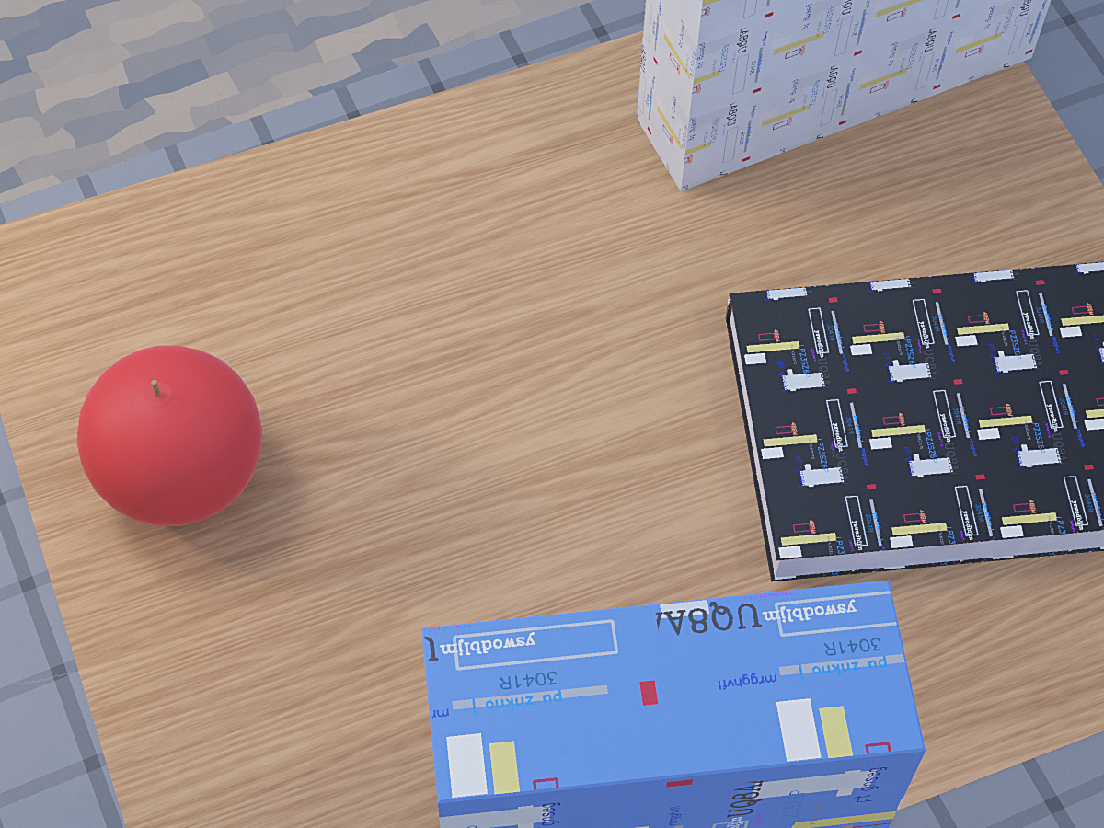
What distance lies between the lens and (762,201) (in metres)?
1.07

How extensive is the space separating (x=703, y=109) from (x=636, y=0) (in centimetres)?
14.2

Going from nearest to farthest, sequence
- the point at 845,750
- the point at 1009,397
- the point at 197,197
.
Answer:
the point at 845,750, the point at 1009,397, the point at 197,197

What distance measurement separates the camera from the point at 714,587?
96.1 cm

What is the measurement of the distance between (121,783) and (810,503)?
1.085 feet

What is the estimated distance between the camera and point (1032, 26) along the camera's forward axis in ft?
3.57

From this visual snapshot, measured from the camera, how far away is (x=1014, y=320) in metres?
1.01

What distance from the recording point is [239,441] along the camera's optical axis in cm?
93.1

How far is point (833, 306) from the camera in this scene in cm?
100.9

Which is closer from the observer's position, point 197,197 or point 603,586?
point 603,586

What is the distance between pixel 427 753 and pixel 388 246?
26.9 cm

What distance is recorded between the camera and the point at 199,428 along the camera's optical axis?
91.8cm

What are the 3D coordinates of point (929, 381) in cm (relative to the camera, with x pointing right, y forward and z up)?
(17.8, 98.9, 1.5)

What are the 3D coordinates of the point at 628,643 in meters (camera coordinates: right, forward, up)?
(0.026, 0.698, -0.076)

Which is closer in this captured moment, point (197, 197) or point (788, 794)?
point (788, 794)

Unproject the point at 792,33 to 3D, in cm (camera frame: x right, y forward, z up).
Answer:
(11.4, 99.4, 18.0)

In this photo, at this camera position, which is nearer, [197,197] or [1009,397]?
[1009,397]

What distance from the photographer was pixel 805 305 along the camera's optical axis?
1.01 m

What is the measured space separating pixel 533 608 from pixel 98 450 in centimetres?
20.6

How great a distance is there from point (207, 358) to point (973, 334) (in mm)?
361

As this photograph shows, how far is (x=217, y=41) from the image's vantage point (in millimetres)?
2011

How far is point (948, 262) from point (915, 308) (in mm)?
54

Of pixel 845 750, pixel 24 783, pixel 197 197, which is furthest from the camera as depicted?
pixel 197 197
